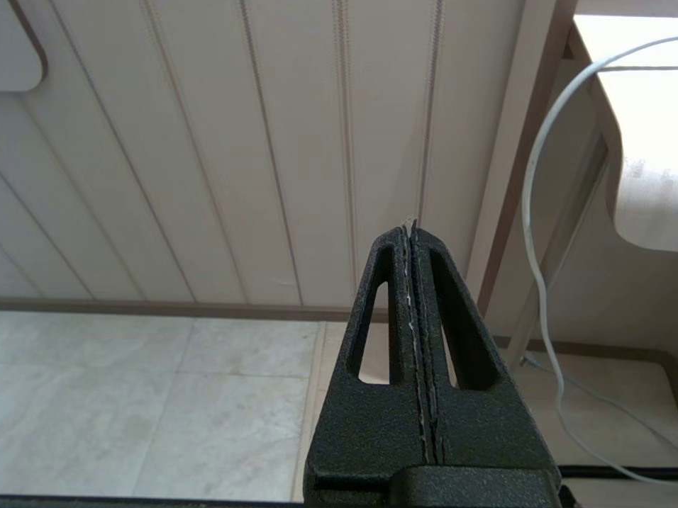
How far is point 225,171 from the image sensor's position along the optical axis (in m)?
0.768

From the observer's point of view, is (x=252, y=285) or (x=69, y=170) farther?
(x=252, y=285)

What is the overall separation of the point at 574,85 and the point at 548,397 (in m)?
0.750

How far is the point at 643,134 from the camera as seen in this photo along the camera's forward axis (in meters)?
0.276

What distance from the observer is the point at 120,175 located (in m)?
0.790

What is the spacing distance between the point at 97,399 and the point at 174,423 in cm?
17.5

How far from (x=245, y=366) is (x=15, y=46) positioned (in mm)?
646

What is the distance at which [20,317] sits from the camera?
1.085 metres

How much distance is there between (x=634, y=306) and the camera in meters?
0.844

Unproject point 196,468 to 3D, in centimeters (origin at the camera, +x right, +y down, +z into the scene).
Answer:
(-25.3, 38.4, 83.8)

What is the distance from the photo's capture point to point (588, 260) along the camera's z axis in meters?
0.774

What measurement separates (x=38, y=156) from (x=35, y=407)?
1.664 ft

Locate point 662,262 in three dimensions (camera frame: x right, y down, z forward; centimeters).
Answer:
(55.2, 1.4, 75.3)

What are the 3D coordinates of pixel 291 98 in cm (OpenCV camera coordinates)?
(-6.6, -22.0, 66.2)

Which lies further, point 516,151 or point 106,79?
point 106,79

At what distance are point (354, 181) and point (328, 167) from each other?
48 mm

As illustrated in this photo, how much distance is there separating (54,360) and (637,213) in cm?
109.9

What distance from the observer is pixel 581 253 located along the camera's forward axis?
2.549 feet

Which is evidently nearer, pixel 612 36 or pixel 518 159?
pixel 612 36

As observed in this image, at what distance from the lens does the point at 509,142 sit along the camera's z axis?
1.741 feet

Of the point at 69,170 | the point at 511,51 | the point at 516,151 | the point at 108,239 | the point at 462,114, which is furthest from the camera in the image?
the point at 108,239

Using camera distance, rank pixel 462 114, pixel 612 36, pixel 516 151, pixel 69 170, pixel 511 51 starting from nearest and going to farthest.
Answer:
pixel 612 36 < pixel 516 151 < pixel 511 51 < pixel 462 114 < pixel 69 170

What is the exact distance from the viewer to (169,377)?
960mm
